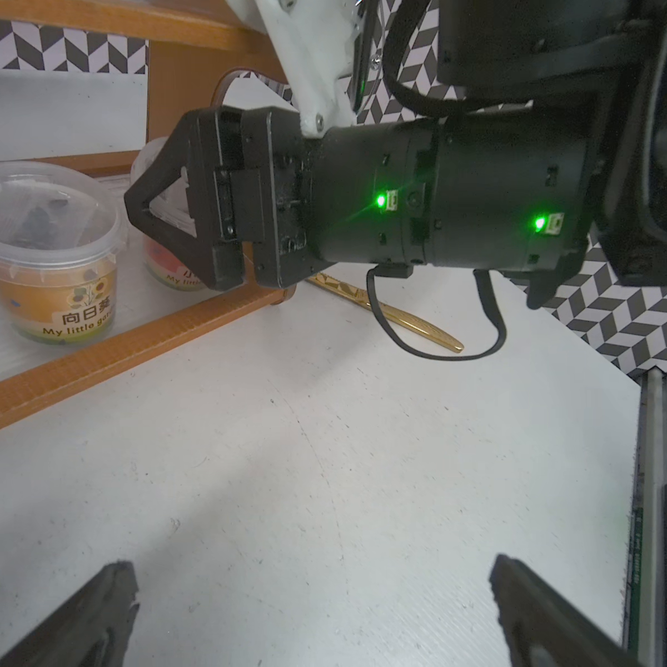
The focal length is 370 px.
1. Approach-axis distance from fingertips to the gold utensil at <425, 329>, please. I need it in millimeters. No need to be exact.
277mm
2. Is the seed container at <160, 268> to the gripper's left or to its right?
Left
3. Distance from the jaw tips to the seed container at <160, 268> along the approach axis, in millimeters? No need to be exact.
202mm
4. Based on this wrist cam shot, is the gold utensil at <425, 329> left of where the TCP is now? Answer yes or no.
No
5. Vertical misalignment, gripper frame, to the seed container at <160, 268>: how much and which way, in millimeters? No need to be exact.
Up 22mm
